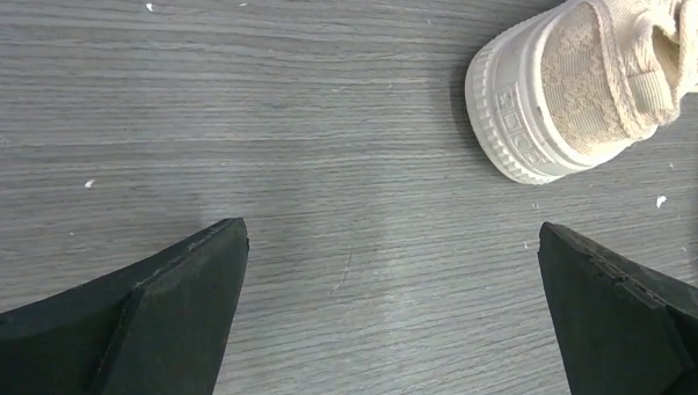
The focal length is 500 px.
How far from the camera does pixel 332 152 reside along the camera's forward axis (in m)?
0.228

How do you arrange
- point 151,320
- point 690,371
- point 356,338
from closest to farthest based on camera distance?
1. point 690,371
2. point 151,320
3. point 356,338

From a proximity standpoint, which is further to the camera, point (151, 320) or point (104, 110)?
point (104, 110)

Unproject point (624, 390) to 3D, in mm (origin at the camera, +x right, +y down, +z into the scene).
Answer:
(52, 37, 91)

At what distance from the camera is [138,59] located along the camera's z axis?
7.91 inches

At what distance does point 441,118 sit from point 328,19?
7.3 centimetres

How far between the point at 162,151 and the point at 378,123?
0.309 feet

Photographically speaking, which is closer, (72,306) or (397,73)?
(72,306)

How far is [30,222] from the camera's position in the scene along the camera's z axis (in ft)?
0.612

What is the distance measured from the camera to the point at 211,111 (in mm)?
210

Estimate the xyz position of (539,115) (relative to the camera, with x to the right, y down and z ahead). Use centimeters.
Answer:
(8.3, -3.6, 20.9)

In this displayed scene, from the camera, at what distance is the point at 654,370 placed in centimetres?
8.0

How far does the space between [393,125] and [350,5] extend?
0.200 feet

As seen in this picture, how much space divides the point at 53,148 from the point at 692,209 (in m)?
0.362

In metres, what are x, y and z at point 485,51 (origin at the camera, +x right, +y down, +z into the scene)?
(0.069, -0.073, 0.242)

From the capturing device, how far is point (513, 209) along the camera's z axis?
0.859 ft

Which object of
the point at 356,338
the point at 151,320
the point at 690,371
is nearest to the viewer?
the point at 690,371

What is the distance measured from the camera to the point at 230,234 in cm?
14.0

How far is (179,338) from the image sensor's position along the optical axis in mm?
110

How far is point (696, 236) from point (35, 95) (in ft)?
1.230

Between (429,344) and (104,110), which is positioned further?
(429,344)

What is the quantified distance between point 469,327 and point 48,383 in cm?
20.6

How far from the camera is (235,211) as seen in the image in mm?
212
